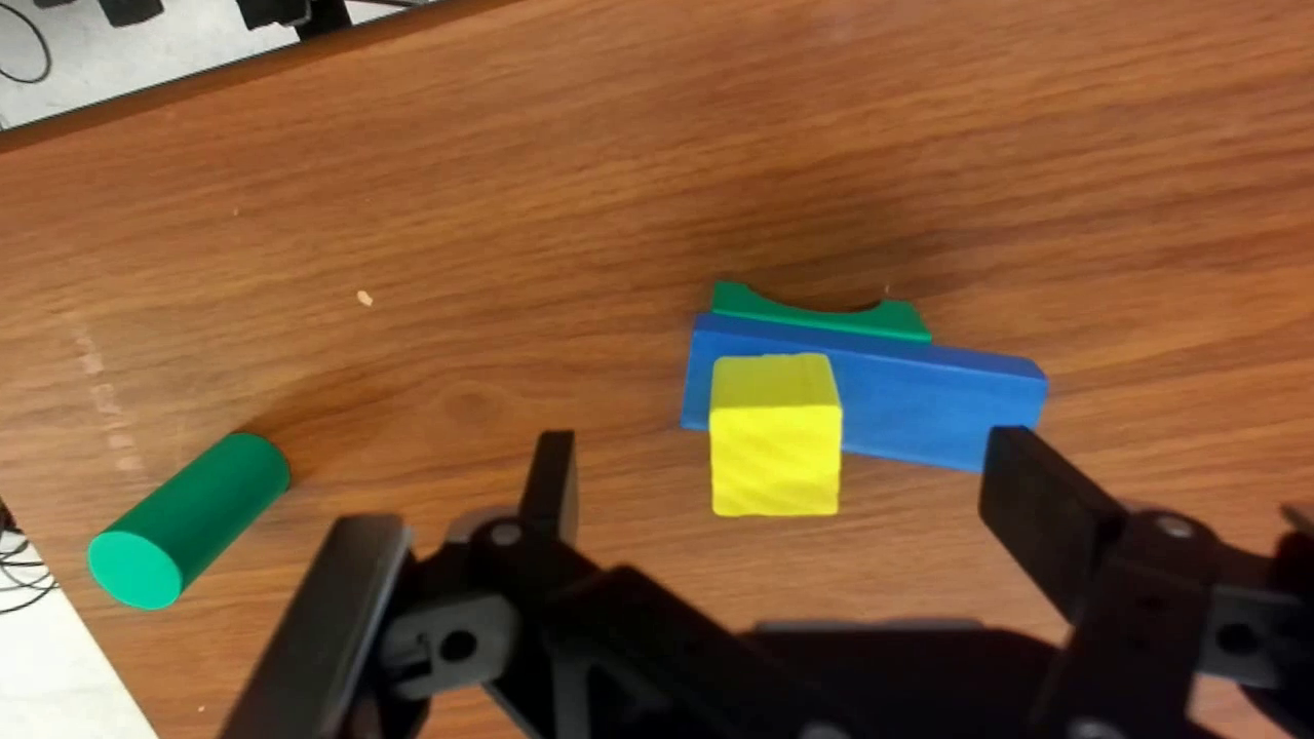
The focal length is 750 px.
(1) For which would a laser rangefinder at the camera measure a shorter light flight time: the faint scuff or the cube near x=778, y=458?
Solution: The cube.
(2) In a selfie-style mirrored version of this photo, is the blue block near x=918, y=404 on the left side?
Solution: Yes.
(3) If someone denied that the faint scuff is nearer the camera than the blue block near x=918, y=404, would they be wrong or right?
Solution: Right.
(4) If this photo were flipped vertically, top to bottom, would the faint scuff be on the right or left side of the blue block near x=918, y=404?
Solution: Left.
